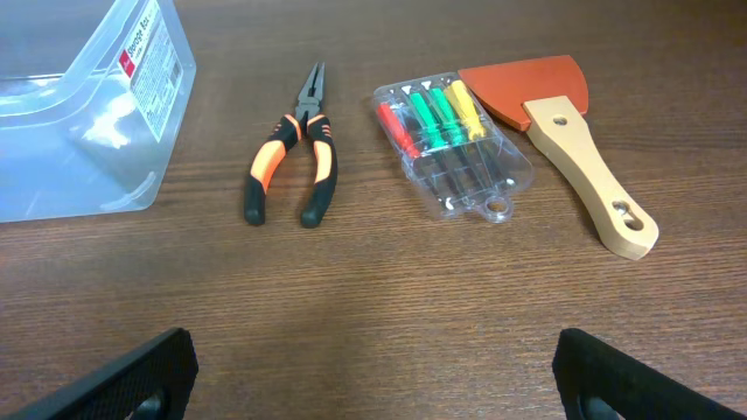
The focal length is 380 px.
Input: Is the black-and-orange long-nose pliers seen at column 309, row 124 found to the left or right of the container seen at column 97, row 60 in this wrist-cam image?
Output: right
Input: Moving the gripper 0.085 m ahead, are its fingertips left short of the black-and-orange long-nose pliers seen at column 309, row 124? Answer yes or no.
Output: yes
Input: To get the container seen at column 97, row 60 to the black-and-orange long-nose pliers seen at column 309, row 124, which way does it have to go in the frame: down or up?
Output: down
